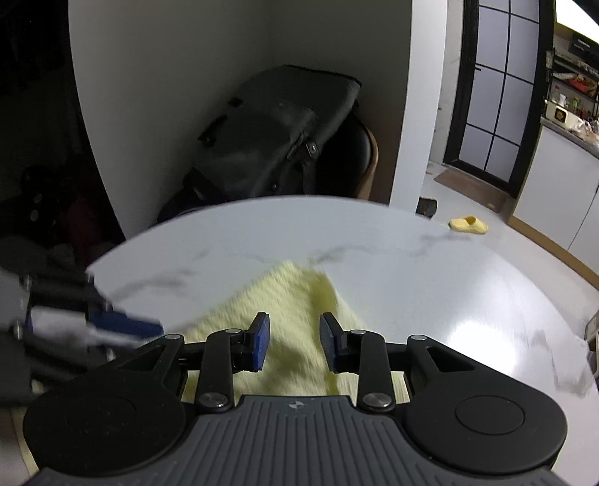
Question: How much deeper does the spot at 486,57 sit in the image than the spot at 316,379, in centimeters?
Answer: 113.9

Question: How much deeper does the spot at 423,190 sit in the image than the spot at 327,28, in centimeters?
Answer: 122.9

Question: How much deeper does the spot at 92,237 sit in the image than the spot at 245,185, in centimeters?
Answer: 70.3

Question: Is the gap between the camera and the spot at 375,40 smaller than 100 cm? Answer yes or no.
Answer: yes

